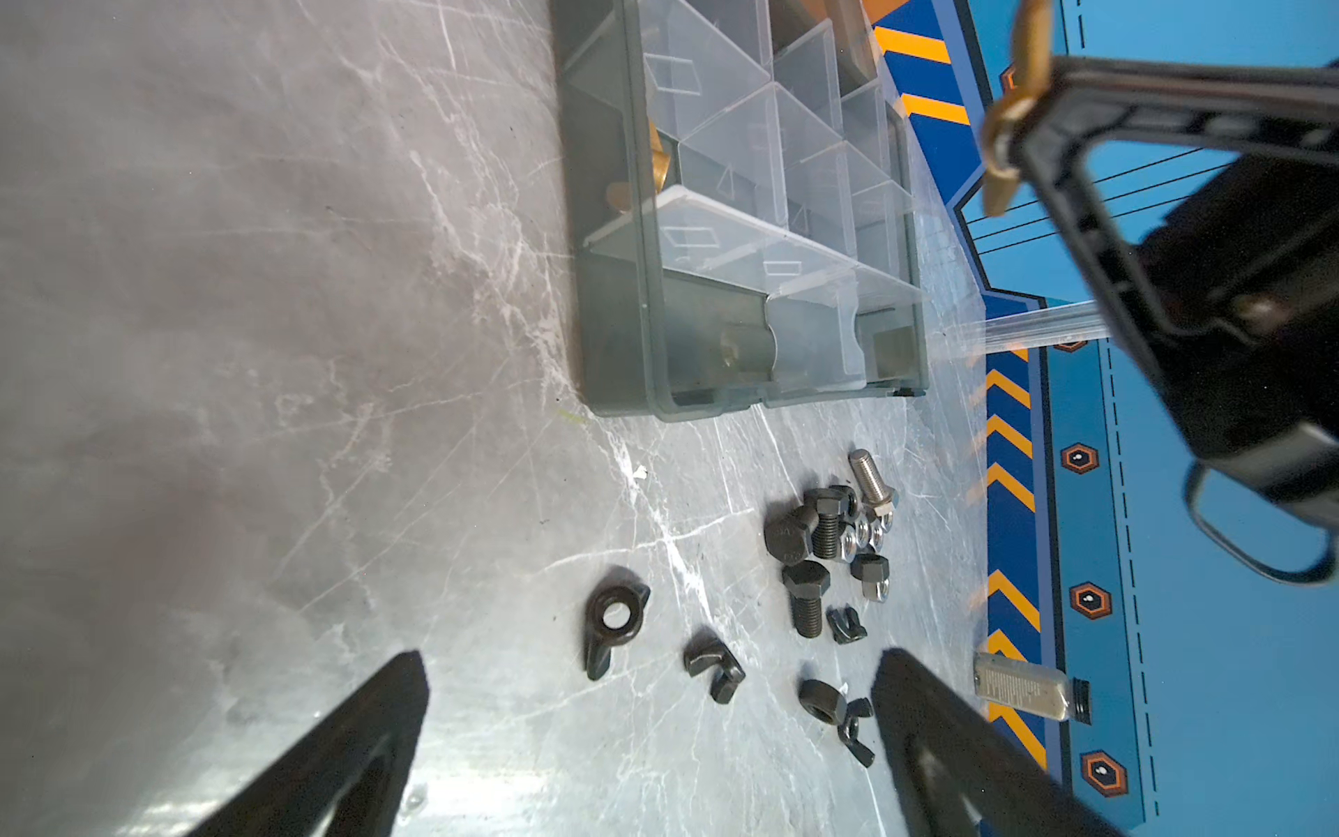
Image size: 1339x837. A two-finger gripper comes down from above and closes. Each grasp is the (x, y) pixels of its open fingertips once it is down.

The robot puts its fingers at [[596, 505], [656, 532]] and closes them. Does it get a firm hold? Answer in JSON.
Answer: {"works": false, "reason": "misses"}

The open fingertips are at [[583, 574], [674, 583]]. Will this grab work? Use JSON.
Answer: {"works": false, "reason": "slips"}

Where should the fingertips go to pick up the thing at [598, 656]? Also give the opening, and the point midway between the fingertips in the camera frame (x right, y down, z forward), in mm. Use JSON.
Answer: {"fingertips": [[547, 626], [649, 627]], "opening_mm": 52, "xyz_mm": [-19, 79, 183]}

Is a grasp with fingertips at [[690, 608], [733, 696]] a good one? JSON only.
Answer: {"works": false, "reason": "blocked"}

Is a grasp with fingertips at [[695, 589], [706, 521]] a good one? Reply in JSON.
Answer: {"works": false, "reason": "misses"}

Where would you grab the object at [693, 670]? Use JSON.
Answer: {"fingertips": [[705, 695], [710, 628]]}

